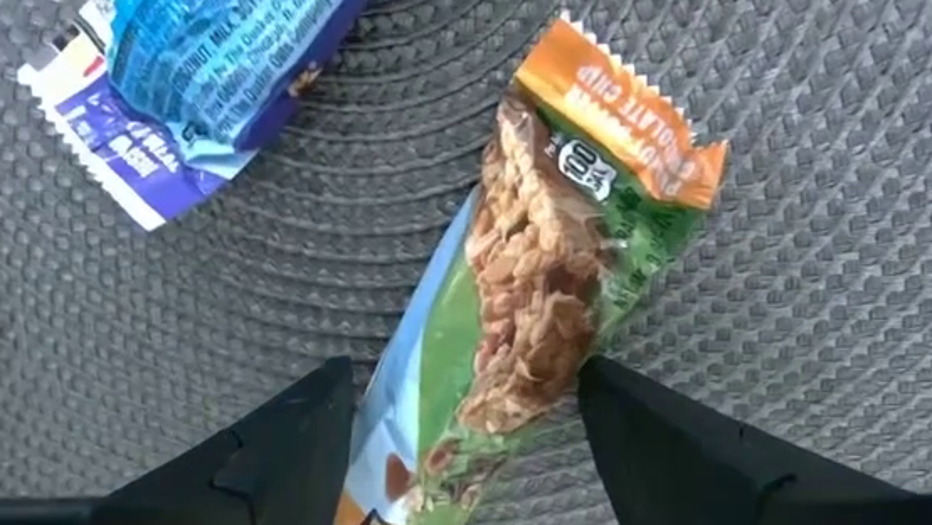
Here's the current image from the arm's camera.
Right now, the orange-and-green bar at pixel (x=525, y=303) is 26 mm from the gripper tips.
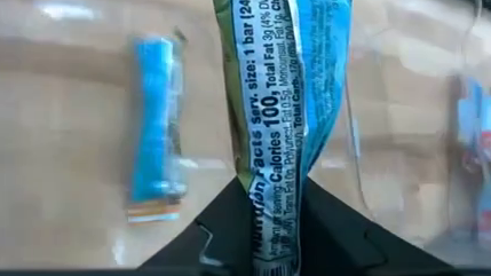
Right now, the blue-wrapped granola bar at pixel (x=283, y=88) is 37 mm from the gripper tips.
